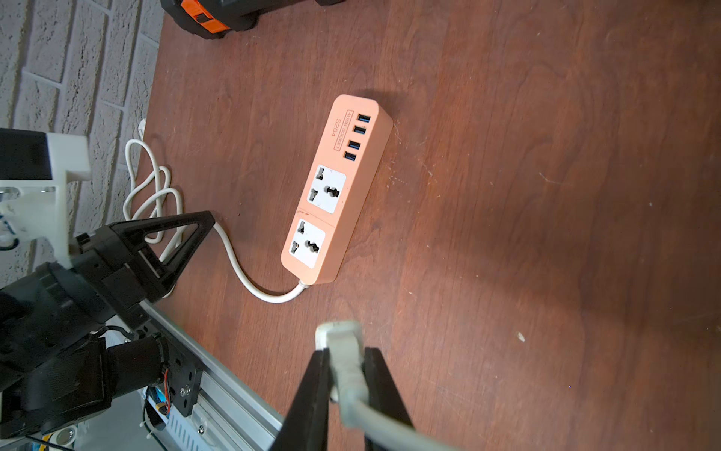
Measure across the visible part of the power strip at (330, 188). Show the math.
Physical size: about 5.5 cm
Edge pixels: (307, 180), (364, 201)
Apparent size = sqrt((364 - 307)^2 + (201 - 180)^2) = 61 px
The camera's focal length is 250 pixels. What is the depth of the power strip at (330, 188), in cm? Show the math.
Depth = focal length * physical size / apparent size = 250 * 5.5 / 61 = 22.5 cm
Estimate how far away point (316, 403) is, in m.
0.068
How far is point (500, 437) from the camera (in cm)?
17.1
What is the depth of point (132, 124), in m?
0.540
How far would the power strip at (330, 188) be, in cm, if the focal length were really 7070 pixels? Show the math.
Depth = focal length * physical size / apparent size = 7070 * 5.5 / 61 = 637.5 cm
